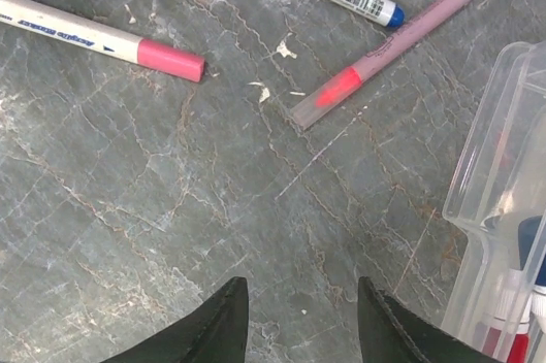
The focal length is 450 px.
Q1. If objects are stored in an array ordered by image column, with index 0 at the left, which gets the last index: the pink marker seen at (119, 42) or the pink pen seen at (347, 80)?
A1. the pink pen

Q2. To line the pink pen seen at (347, 80) up vertically with the pink marker seen at (119, 42) in the picture, must the pink pen seen at (347, 80) slide to the left?
A2. yes

